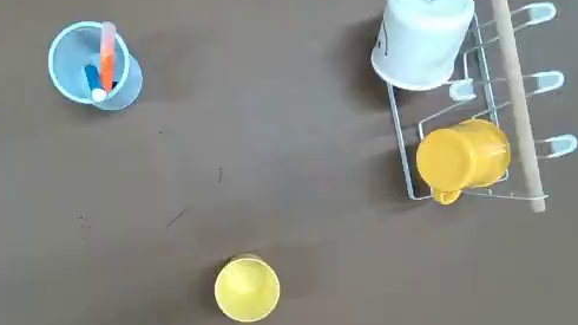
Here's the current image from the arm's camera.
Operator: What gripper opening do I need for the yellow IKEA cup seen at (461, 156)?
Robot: About 3.7 inches.
